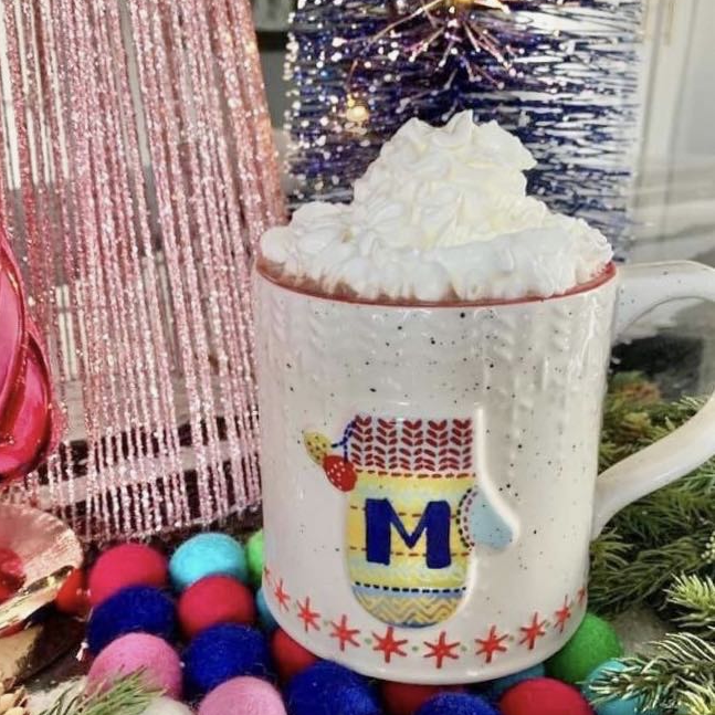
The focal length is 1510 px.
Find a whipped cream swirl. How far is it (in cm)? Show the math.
Pixel: (440, 224)
Edges: (264, 234), (592, 228)
Size in pixels = sqrt((592 - 264)**2 + (234 - 228)**2) = 328 px
Actual size ~ 7.1 cm
Depth = focal length * actual size / size in pixels = 1510 * 7.1 / 328 = 32.7 cm
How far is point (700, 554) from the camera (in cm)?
39.1
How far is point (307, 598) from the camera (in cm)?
35.0
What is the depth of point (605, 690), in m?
0.326
